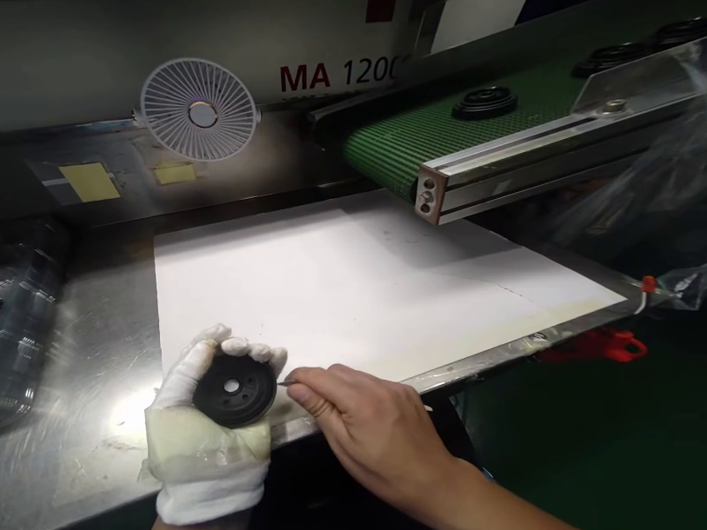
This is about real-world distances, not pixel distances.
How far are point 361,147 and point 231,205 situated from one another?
37.1cm

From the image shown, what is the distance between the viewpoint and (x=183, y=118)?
0.992 ft

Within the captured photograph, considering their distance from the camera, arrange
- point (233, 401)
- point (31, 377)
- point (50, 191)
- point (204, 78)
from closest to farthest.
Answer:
point (233, 401) → point (31, 377) → point (204, 78) → point (50, 191)

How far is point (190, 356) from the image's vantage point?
0.555 ft

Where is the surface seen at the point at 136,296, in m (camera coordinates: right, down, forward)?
(-0.314, 0.062, 0.333)

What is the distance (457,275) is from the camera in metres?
0.45

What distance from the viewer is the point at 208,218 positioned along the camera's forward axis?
0.59 metres

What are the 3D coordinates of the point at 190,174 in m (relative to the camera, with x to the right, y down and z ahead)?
(-0.323, -0.243, 0.480)

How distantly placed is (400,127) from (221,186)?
37.7 cm

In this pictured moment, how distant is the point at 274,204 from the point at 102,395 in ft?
1.82

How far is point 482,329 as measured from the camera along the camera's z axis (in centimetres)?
36.9

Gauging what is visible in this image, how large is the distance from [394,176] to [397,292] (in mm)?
196

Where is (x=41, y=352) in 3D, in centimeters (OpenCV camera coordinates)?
(-37.0, 14.3, 24.3)

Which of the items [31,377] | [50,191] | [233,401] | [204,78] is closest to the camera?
[233,401]

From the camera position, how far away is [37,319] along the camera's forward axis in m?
0.26

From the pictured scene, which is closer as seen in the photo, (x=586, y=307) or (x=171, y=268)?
(x=171, y=268)

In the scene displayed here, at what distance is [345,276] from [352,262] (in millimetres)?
41

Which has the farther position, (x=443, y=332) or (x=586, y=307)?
(x=586, y=307)

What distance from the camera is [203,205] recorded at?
560mm

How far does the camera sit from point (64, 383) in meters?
0.23

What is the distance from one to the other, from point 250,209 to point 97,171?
0.32 metres

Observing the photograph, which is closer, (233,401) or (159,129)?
(233,401)

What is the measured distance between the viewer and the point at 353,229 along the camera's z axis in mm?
514
